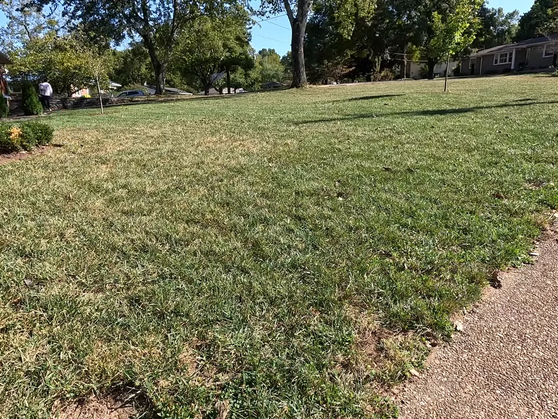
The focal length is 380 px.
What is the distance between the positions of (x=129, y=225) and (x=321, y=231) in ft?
5.39

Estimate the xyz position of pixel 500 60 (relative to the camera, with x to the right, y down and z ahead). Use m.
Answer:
(25.05, -16.81, 43.45)

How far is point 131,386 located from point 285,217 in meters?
2.00

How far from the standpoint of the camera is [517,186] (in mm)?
4012

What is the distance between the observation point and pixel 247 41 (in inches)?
1466

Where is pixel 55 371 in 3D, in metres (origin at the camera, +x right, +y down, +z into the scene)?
(-1.03, 0.74, 1.71)

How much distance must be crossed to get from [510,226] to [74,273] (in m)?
3.31

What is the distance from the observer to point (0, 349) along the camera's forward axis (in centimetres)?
181

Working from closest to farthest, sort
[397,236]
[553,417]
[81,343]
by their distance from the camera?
[553,417] < [81,343] < [397,236]

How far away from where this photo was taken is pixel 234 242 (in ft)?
9.59

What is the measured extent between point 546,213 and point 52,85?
27285mm

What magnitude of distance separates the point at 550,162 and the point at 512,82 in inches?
778

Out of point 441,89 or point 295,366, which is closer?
point 295,366

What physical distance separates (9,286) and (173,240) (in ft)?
3.57

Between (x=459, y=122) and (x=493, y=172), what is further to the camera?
(x=459, y=122)

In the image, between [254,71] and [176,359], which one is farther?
[254,71]

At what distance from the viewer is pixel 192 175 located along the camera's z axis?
4.80 m

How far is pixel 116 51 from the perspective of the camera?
127 feet

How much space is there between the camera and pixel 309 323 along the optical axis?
2.03 metres

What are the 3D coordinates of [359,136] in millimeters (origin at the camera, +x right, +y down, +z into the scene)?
(1483, -1359, 7077)

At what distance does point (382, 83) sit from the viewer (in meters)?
28.4

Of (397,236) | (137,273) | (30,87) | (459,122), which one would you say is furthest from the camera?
(30,87)

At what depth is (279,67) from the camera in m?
79.0
